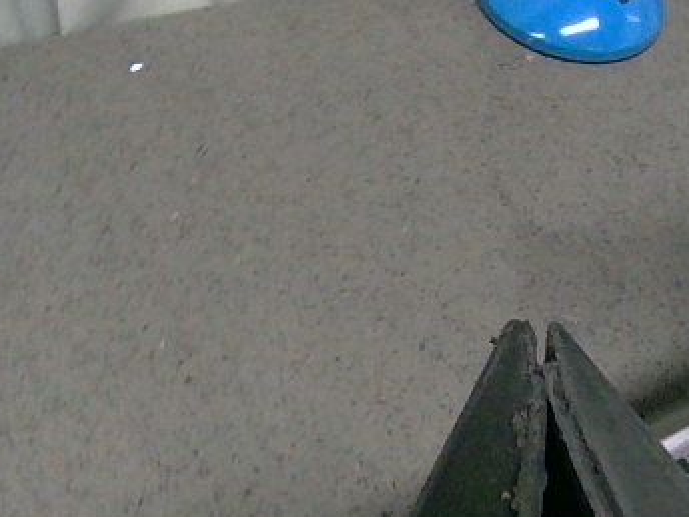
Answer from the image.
Operator: Depth to the spot at pixel (681, 55), please. Report lengths in millimetres.
Robot: 533 mm.
Operator: Which is closer to the camera if you compare the spot at pixel (387, 7) and the spot at pixel (549, 493)?
Robot: The spot at pixel (549, 493).
Operator: Of the spot at pixel (89, 25) and the spot at pixel (307, 237), which has the smaller depth?
Robot: The spot at pixel (307, 237).
Operator: Give me the range from the camera to the spot at pixel (375, 345). Report lengths in millimetres.
Robot: 386 mm.
Operator: How far is the spot at pixel (89, 25) from the spot at pixel (681, 55)? Report lengths in millimetres.
Robot: 396 mm.
Operator: Tell me if the spot at pixel (625, 301) is nearer to the camera than 800 mm. Yes or no?
Robot: Yes.
Operator: If I drew a straight line from the spot at pixel (375, 345) to the spot at pixel (549, 493), how long would it be? Report lengths in millimetres.
Robot: 304 mm.
